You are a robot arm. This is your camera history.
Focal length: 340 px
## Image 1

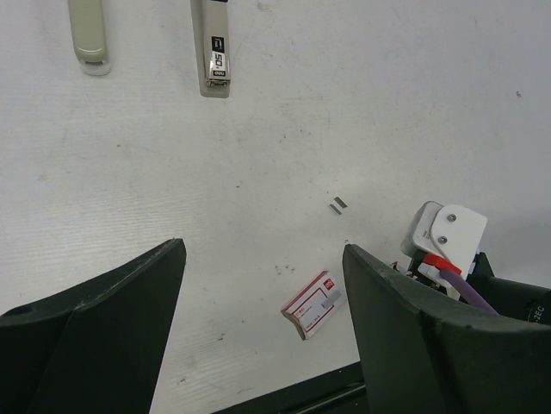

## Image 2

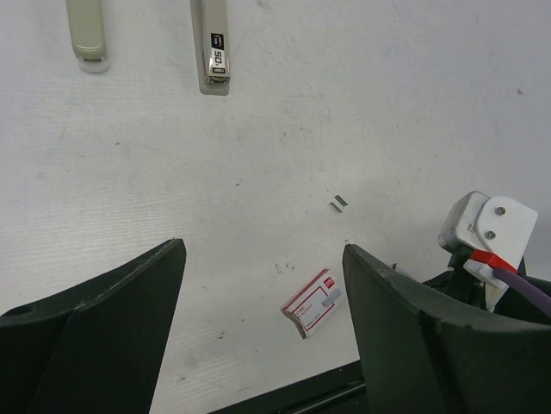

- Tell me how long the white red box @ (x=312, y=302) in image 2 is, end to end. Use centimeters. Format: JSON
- {"answer_cm": 6.0}
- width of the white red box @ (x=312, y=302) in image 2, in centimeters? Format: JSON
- {"answer_cm": 4.0}
